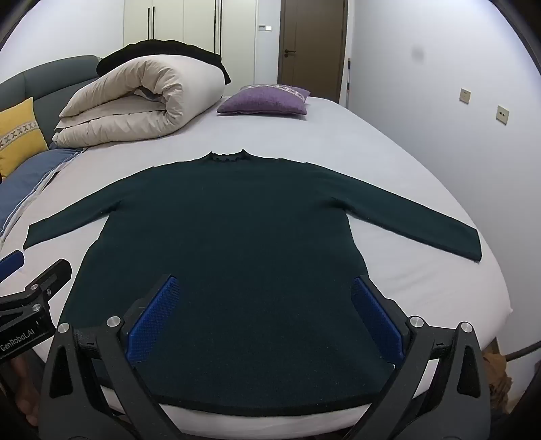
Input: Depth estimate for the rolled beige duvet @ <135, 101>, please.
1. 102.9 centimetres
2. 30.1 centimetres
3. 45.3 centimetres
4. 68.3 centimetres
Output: 4. 68.3 centimetres
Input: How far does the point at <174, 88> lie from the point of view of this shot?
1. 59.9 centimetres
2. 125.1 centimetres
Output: 1. 59.9 centimetres
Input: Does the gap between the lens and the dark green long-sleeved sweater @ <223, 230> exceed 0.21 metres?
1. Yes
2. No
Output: 1. Yes
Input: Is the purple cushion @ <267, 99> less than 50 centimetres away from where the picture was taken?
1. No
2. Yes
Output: 1. No
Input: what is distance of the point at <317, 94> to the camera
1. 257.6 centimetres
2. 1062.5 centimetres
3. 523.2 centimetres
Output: 1. 257.6 centimetres
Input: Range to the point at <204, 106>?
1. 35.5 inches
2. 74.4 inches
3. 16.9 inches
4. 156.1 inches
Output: 1. 35.5 inches
